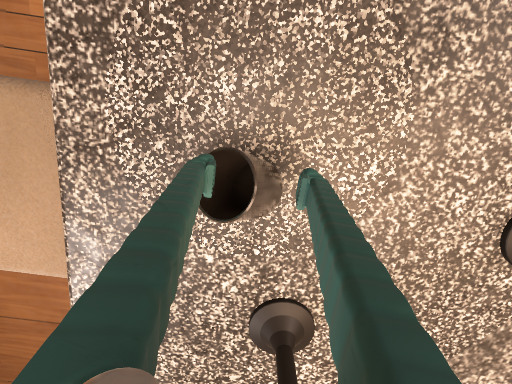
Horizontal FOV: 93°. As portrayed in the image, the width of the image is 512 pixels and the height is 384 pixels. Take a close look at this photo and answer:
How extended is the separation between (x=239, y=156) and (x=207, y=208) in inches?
3.22

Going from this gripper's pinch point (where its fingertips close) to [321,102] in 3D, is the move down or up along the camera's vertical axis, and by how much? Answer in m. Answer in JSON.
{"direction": "up", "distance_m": 0.117}

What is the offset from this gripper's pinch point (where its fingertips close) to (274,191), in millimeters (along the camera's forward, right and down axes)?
(18, 24, 13)

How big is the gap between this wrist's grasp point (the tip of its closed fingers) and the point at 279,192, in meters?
0.050

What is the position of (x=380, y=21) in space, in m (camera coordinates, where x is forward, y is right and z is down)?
(0.326, 0.167, -0.228)

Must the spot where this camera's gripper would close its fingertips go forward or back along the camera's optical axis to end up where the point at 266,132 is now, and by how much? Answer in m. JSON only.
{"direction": "forward", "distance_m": 0.065}

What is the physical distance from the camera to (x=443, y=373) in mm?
61

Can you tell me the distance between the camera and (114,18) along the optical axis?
0.329 meters

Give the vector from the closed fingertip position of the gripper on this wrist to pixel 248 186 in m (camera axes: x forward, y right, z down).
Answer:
(0.069, -0.012, 0.006)

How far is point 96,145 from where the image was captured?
37.6cm

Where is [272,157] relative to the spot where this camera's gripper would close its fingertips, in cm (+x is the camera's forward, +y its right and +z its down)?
(7.6, 2.5, -4.0)

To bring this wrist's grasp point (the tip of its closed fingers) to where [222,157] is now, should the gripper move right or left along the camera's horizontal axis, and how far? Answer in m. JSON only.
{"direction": "left", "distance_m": 0.045}

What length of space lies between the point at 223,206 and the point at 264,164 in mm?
86

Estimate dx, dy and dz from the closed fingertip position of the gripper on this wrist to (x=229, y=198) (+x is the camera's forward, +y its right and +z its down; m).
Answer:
(0.070, -0.041, 0.024)

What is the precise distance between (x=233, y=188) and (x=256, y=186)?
0.118m

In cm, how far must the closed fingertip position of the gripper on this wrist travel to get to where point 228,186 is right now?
8.5

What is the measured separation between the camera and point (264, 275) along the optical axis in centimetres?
43.7

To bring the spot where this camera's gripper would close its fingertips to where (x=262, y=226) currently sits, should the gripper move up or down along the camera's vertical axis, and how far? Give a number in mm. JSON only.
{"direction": "down", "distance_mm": 72}

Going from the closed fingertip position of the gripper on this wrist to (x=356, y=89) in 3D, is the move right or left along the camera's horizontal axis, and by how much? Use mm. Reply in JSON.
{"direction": "right", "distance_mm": 144}

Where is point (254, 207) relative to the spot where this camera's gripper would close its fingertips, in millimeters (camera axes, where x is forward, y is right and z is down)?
(-18, -2, 32)
